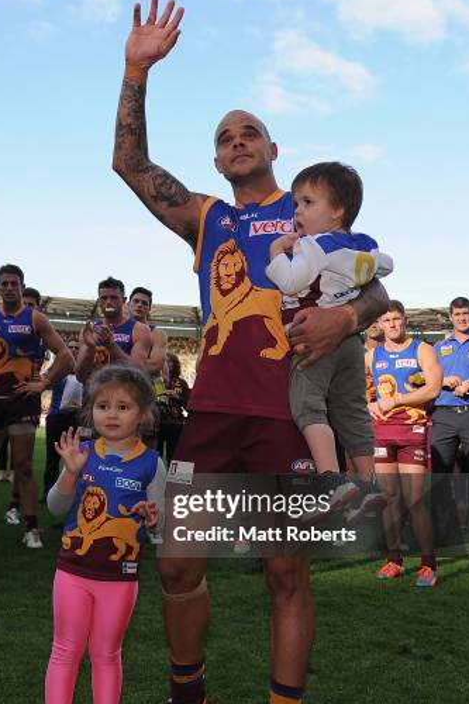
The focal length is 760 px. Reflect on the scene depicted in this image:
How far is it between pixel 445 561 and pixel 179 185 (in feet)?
17.6

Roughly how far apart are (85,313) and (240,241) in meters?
45.3

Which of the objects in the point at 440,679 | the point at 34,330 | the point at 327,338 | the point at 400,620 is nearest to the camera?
the point at 327,338

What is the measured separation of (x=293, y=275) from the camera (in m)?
2.60

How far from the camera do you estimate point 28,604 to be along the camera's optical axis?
16.1 feet

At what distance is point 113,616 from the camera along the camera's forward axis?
9.14 feet

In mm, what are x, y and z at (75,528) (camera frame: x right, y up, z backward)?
(-607, -674, -2877)

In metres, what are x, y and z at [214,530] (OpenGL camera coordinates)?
(-0.08, -0.68, -2.89)

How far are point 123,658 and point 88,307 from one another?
4337cm

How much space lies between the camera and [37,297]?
8.67 metres

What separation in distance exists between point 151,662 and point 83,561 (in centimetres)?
139

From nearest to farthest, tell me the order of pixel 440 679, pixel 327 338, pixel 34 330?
pixel 327 338, pixel 440 679, pixel 34 330

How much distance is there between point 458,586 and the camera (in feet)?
19.9

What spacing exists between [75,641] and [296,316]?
1.43 metres

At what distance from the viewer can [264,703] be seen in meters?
3.42

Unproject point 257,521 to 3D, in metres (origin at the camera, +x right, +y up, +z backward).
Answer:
(0.09, -0.64, -2.87)

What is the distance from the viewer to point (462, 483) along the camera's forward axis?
27.4 feet

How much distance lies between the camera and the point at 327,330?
264 centimetres

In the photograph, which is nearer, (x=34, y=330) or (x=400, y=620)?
(x=400, y=620)

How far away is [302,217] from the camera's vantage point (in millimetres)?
2793

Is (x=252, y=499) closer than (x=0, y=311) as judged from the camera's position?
Yes

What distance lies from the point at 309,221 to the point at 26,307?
4630mm
